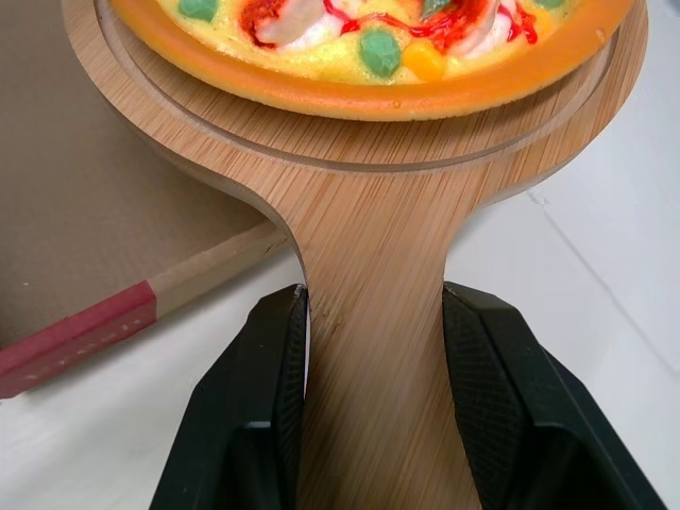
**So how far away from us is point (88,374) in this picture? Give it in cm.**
16.6

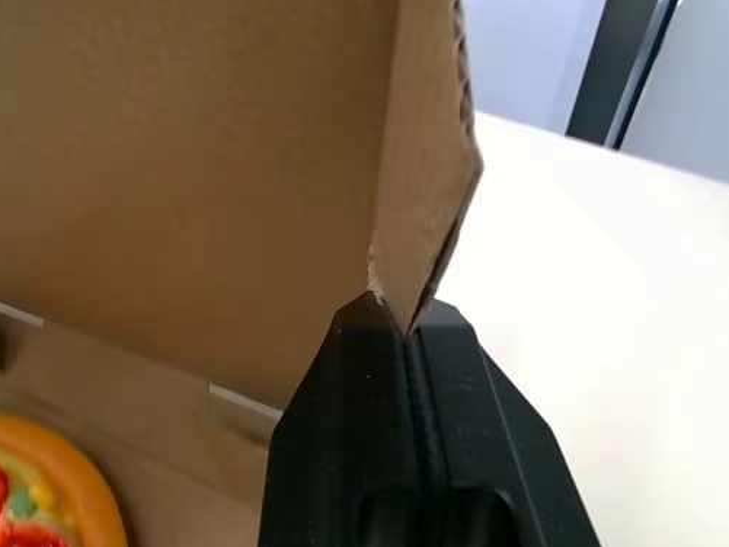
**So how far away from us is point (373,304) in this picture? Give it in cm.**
8.3

